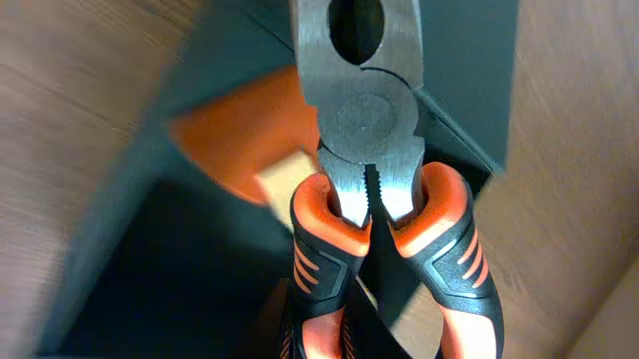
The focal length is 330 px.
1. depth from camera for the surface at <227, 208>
around 227mm
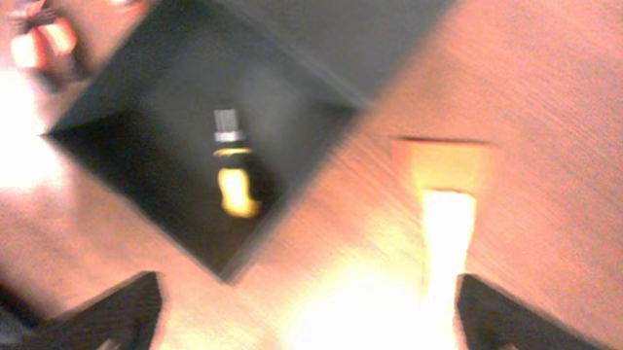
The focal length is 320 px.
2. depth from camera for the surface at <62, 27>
around 337mm
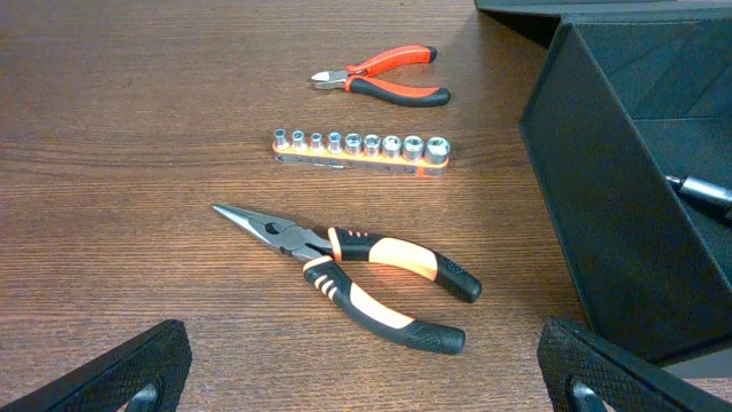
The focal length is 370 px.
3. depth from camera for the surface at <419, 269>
around 208mm
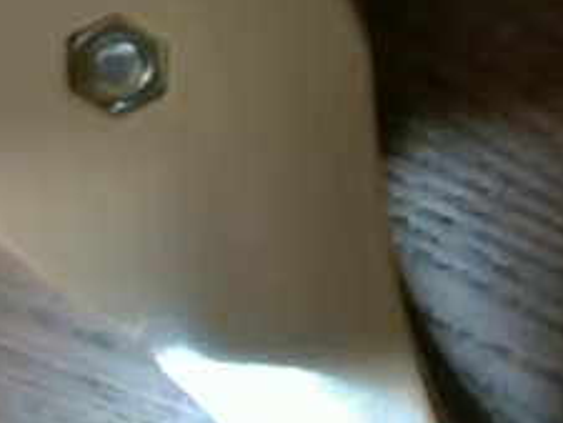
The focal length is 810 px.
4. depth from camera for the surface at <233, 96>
around 62mm
